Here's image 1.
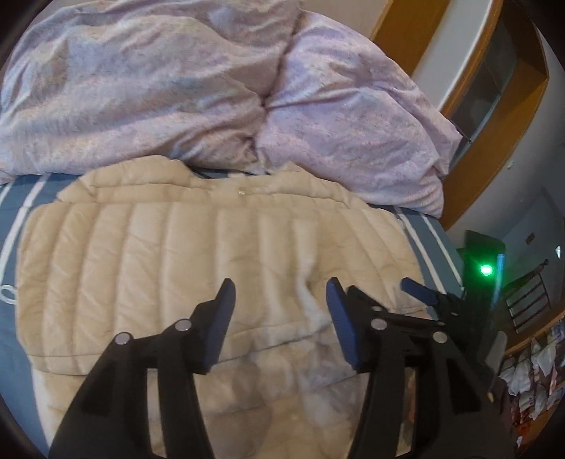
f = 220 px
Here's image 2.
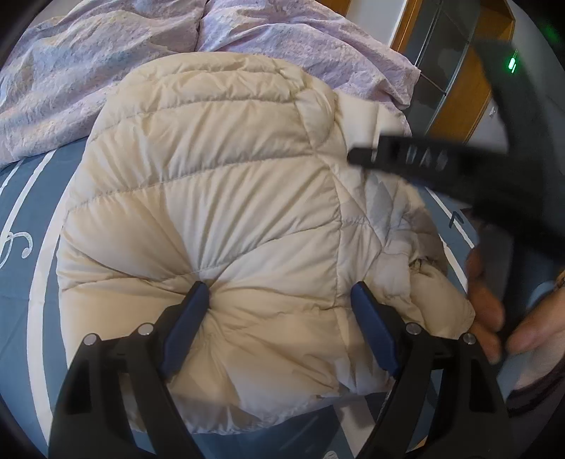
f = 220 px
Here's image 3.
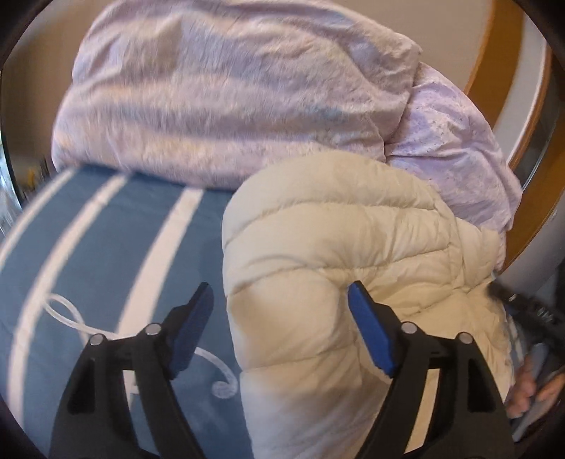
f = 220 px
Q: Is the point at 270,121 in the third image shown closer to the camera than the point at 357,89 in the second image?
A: yes
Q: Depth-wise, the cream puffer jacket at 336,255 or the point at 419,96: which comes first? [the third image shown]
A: cream puffer jacket at 336,255
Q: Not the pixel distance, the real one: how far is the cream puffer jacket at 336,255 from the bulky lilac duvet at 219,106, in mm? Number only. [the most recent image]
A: 242
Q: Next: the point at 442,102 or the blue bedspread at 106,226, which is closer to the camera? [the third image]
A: blue bedspread at 106,226
